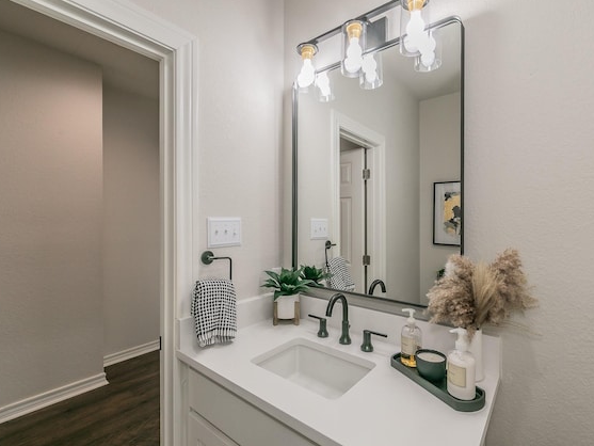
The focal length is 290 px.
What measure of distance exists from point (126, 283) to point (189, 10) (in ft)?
7.84

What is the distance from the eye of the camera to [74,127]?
2.14 meters

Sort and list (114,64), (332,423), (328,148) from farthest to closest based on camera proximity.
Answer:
(114,64) > (328,148) > (332,423)

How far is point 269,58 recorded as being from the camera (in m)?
1.43

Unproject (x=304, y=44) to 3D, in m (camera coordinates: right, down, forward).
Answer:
(0.04, -0.81, 1.28)

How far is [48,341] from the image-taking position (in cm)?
206

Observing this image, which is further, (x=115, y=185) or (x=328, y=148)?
(x=115, y=185)

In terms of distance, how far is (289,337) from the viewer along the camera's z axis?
117 cm

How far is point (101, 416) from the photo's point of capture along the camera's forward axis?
1917 mm

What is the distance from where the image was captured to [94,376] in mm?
2247

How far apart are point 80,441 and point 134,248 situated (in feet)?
4.91

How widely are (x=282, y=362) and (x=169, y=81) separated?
1.16m

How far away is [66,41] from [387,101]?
7.19 ft

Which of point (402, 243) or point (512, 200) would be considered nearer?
point (512, 200)

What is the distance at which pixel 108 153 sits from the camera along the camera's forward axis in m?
2.57

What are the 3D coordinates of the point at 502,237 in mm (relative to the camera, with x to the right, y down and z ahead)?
(631, 44, 848)

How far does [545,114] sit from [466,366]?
72 centimetres

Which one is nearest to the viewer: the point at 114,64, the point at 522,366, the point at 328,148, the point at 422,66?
the point at 522,366

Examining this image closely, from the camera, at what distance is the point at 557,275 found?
764 mm

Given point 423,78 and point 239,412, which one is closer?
point 239,412

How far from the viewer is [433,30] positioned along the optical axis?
96 cm

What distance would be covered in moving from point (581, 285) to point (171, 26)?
155cm

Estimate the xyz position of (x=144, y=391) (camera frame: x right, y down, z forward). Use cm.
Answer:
(-114, 126, 220)
